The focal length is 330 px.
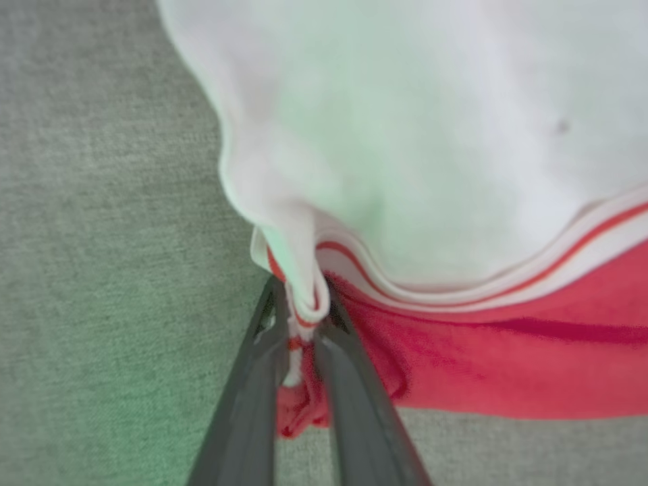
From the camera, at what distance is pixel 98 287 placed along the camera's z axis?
0.074 metres

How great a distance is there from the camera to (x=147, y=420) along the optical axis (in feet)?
0.268

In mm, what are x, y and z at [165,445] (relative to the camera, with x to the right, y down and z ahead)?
(-41, 53, 84)

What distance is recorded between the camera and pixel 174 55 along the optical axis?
0.068m

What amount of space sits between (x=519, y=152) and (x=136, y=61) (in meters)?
0.094

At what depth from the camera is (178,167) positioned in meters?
0.071

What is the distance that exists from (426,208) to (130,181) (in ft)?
0.235

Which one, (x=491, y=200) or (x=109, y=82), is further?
(x=491, y=200)

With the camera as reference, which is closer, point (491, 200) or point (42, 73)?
point (42, 73)

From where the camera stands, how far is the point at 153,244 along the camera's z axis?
7.3cm

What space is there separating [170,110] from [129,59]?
14 mm

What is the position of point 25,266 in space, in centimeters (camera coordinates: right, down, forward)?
(-7.1, 0.6, 7.2)

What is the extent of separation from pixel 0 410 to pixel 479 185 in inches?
5.44

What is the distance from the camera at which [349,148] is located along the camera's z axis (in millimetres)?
82

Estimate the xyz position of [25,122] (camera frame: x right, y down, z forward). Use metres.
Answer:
(-0.067, -0.027, 0.067)

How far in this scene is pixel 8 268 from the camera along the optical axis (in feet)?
0.237

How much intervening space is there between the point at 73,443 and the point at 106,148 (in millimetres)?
77

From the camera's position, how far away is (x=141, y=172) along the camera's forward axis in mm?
71

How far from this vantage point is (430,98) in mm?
82

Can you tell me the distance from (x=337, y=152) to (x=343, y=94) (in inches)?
0.56
